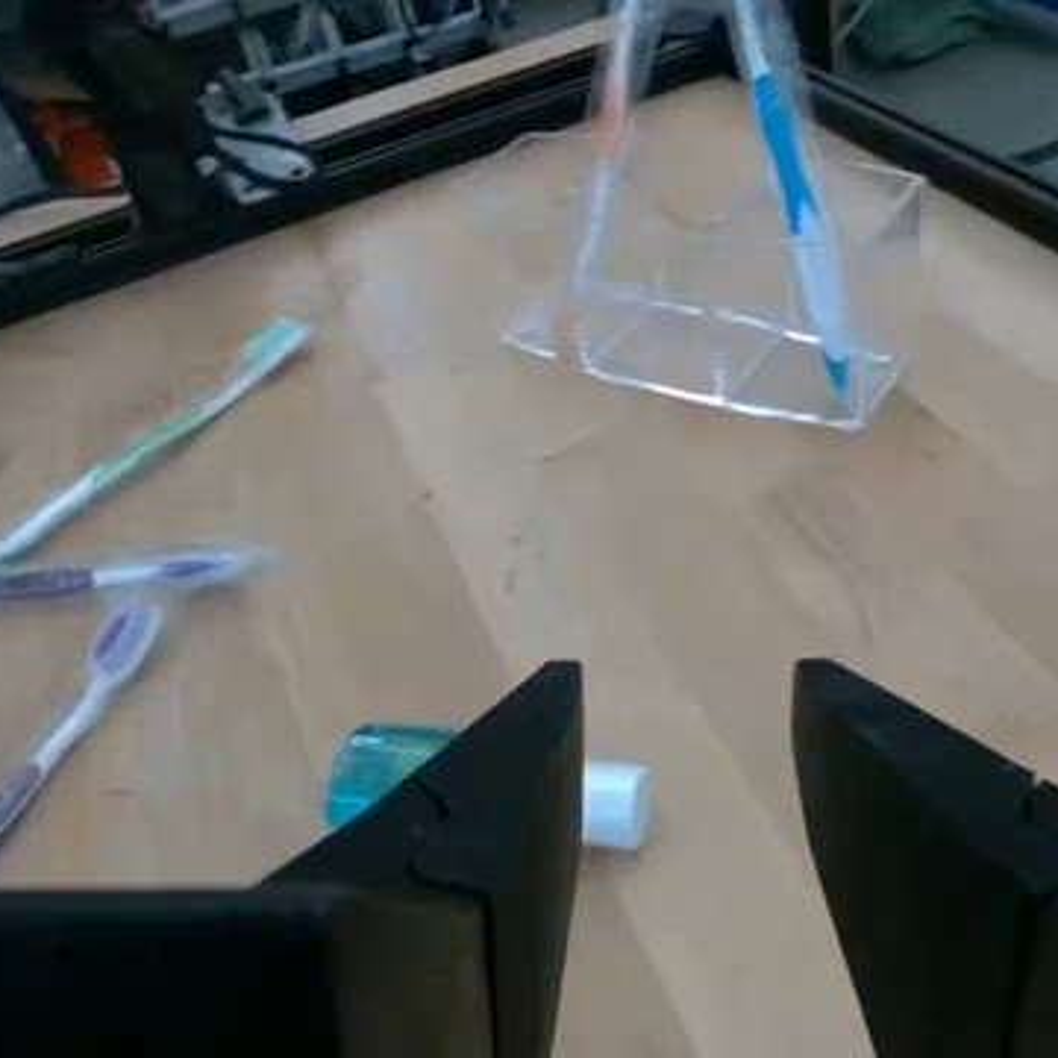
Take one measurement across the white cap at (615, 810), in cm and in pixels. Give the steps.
Actual size: about 2.3 cm
Edges: (612, 849), (621, 761)
Size in pixels = sqrt((621 - 612)^2 + (849 - 761)^2) = 88 px
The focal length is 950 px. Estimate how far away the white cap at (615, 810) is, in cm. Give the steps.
Distance = focal length * actual size / size in pixels = 950 * 2.3 / 88 = 24.8 cm
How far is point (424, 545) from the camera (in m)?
0.361
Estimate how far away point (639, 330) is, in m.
0.428
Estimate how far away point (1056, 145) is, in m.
2.224
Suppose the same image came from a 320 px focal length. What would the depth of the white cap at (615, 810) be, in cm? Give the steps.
Distance = focal length * actual size / size in pixels = 320 * 2.3 / 88 = 8.4 cm
